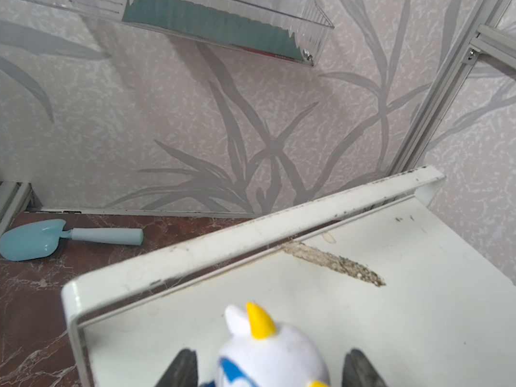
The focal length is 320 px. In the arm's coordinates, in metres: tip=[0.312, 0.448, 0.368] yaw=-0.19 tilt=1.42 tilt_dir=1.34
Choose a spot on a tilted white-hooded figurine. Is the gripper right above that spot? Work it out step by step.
Tilted white-hooded figurine: pixel (276, 385)
Going straight down, the gripper lands at: (262, 362)
Gap right in the image ~ -0.002 m
Gap up in the image ~ -0.015 m
Image right, in the arm's axes = (cos(yaw), sin(yaw)) = (cos(-0.19), sin(-0.19)) = (0.982, -0.189)
Image up, in the arm's axes = (-sin(yaw), cos(yaw)) = (0.189, 0.982)
Move = gap right * image right + gap up * image up = -0.002 * (0.982, -0.189) + (-0.015) * (0.189, 0.982) = (-0.005, -0.014) m
Target = tip + move = (0.312, 0.448) + (-0.005, -0.014) = (0.307, 0.434) m
Distance to move = sqrt((-0.005)**2 + (-0.014)**2) = 0.015 m
Lined up (within 0.02 m)? 0.015 < 0.02, so yes
